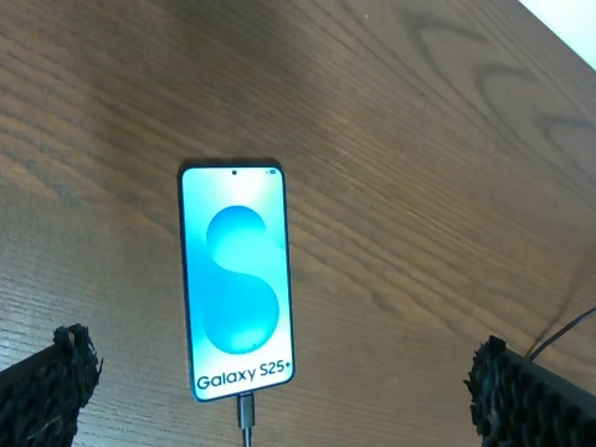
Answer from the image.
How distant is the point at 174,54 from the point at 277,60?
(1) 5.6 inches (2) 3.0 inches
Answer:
2
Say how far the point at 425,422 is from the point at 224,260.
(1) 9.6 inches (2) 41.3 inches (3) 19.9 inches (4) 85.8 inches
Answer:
1
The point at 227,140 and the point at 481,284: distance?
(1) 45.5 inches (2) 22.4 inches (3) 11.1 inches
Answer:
3
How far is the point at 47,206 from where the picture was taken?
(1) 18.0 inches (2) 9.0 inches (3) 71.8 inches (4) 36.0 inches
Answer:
2
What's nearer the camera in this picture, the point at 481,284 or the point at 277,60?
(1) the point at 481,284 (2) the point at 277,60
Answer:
2
